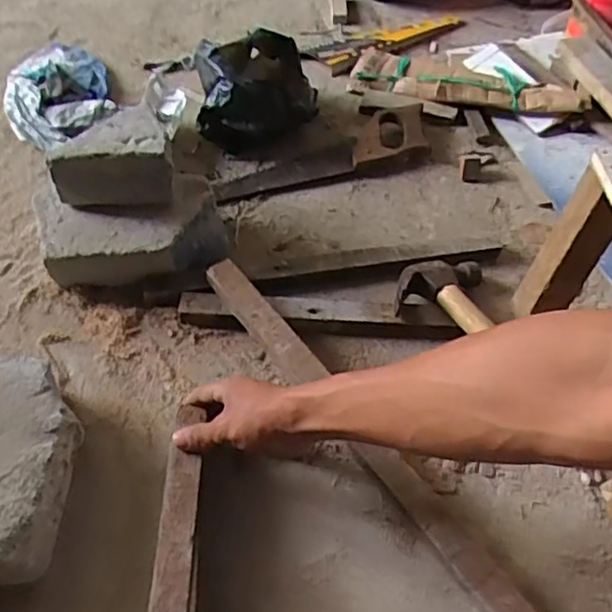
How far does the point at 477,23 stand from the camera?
113.3 centimetres

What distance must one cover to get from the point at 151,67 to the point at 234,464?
2.299 feet

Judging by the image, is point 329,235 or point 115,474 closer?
point 115,474

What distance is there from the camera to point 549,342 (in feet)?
1.134

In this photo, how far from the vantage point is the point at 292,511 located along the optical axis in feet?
1.913

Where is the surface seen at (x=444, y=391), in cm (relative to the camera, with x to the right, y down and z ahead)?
(8.4, 5.2, 38.1)

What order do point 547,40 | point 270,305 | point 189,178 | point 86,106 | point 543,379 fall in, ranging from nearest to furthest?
point 543,379 → point 270,305 → point 189,178 → point 86,106 → point 547,40

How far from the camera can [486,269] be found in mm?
765

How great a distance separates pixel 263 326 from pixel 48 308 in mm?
255

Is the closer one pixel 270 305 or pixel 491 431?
pixel 491 431

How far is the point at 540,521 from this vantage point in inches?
22.87

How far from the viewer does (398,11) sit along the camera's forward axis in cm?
112.3

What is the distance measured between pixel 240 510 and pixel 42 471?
0.175 meters

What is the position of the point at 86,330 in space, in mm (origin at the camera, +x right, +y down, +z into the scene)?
(-245, 28, 705)

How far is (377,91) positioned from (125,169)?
0.441 m

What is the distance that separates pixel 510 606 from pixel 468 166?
0.567m

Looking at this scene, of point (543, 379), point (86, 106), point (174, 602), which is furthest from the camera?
point (86, 106)

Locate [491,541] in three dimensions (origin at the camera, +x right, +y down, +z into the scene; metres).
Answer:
(0.167, 0.212, 0.567)

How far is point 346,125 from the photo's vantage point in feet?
3.115

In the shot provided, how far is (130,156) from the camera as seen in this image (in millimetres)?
670

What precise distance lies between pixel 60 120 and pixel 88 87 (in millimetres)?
99

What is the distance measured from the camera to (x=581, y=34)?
101.7 cm

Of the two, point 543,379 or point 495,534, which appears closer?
point 543,379
